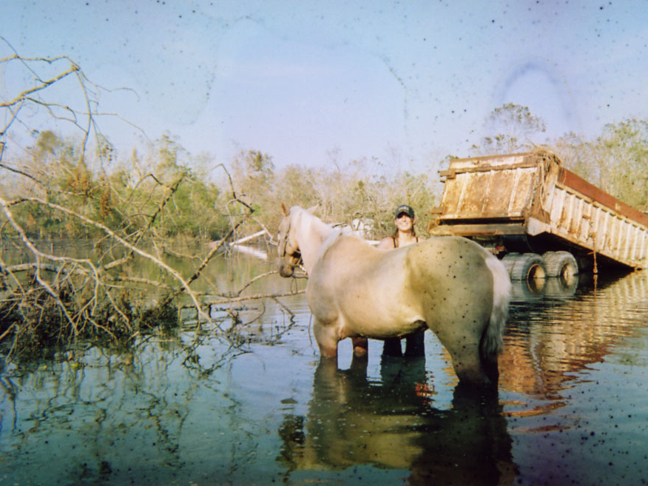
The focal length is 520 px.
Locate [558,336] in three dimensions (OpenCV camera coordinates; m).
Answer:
(3.31, 1.31, 7.21)

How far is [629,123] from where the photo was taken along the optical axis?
24.7 m

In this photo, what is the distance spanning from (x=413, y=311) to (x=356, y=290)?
61 centimetres

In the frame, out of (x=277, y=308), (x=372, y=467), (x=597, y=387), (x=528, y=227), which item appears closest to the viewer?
(x=372, y=467)

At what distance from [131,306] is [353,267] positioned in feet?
16.5

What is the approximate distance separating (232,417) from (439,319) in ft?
6.29

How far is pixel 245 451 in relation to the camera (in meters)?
3.67

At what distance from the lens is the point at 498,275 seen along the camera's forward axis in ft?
14.3

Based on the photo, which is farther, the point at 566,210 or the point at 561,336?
the point at 566,210

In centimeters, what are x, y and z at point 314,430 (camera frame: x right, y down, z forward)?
(-8, 146, 405)

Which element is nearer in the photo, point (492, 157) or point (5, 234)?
point (5, 234)

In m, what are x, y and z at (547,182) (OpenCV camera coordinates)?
(5.67, -1.53, 12.98)

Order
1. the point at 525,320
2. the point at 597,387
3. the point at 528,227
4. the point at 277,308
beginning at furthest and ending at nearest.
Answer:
the point at 528,227 > the point at 277,308 > the point at 525,320 > the point at 597,387

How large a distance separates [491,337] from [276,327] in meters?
4.55

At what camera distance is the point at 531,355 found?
6.15 metres

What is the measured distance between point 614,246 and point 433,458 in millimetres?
14319

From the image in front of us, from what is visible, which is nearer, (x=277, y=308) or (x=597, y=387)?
(x=597, y=387)

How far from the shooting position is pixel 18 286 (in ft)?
22.8

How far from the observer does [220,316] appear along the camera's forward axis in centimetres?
960

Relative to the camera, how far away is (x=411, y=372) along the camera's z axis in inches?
220

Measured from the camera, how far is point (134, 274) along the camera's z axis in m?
15.5

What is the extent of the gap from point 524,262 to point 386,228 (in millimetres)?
9764

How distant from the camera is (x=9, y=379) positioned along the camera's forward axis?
5678 mm
